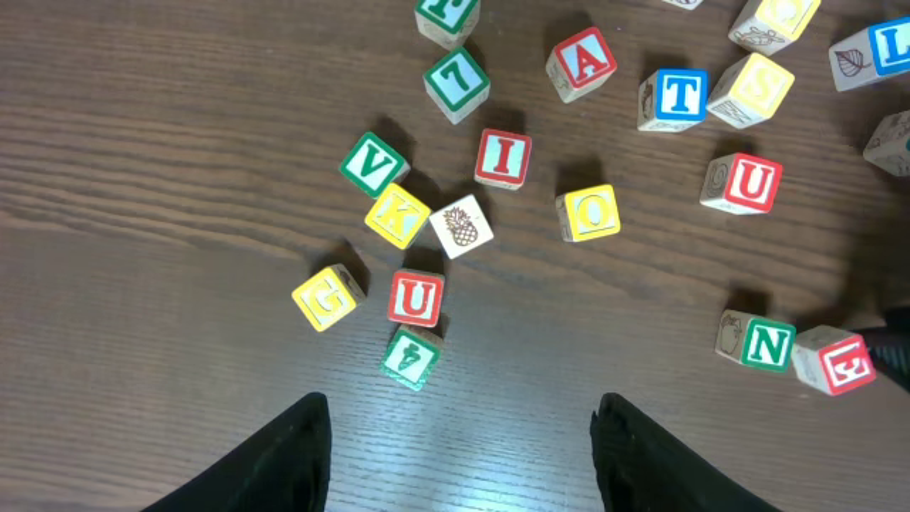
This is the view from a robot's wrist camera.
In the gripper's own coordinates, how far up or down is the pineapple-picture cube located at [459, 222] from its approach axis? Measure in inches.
Down by 1.3in.
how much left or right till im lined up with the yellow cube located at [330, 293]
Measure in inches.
Left by 3.0in.
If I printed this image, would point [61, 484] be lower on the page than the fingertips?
Yes.
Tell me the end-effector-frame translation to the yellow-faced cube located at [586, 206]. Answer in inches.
Right by 3.0in, then down by 0.9in, then forward by 7.6in.
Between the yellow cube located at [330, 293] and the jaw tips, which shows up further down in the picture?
The jaw tips.
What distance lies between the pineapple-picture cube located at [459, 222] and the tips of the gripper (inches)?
About 7.5in.
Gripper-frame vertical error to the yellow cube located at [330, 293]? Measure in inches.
Down by 2.8in.
